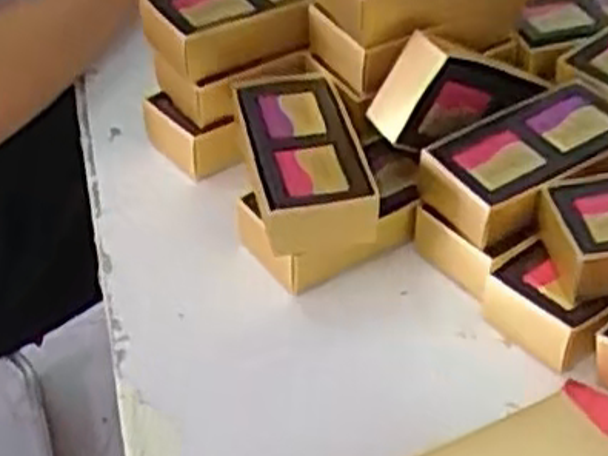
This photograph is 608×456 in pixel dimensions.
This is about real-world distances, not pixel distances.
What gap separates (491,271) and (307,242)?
9.5 cm

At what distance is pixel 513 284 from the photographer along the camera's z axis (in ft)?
1.66

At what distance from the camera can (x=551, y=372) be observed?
0.50 m

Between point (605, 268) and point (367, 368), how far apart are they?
126 mm

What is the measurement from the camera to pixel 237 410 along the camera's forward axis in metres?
0.49

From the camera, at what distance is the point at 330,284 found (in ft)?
1.79

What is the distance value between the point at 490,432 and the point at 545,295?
0.331 ft

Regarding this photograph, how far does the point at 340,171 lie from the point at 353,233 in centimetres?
3.9

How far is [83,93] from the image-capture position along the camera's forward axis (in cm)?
71.0

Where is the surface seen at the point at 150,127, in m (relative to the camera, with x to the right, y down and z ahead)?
(-0.098, -0.063, 0.656)

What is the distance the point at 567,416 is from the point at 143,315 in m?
0.23

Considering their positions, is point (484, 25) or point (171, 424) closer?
point (171, 424)

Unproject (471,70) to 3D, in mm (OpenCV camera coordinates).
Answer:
(89, -83, 550)

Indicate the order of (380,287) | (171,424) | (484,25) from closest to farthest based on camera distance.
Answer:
1. (171,424)
2. (380,287)
3. (484,25)

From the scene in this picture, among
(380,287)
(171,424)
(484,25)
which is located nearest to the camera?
(171,424)

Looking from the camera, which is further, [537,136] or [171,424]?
[537,136]

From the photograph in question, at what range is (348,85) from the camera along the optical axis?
595 millimetres

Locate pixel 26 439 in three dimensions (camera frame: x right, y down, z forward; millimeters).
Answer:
(-434, 331, 1582)

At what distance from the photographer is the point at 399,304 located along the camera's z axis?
54.2 centimetres

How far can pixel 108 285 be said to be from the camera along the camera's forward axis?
0.56m

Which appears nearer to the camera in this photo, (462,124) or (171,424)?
(171,424)

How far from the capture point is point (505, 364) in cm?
50.7

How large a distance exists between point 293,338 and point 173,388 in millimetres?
68
